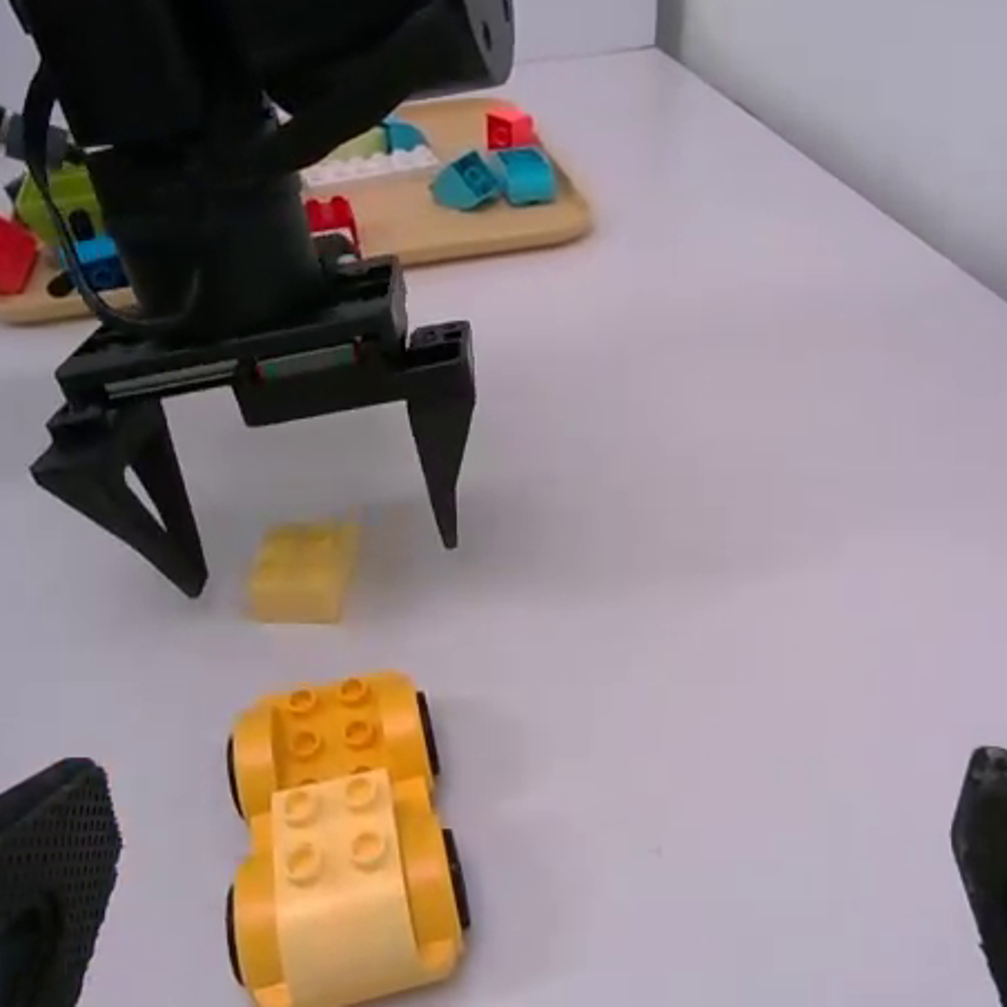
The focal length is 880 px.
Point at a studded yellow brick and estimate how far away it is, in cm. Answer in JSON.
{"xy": [348, 896], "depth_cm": 21.2}
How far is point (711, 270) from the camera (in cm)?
52.9
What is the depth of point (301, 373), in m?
0.259
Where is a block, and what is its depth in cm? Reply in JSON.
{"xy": [357, 722], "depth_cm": 26.6}
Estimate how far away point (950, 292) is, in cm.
50.3
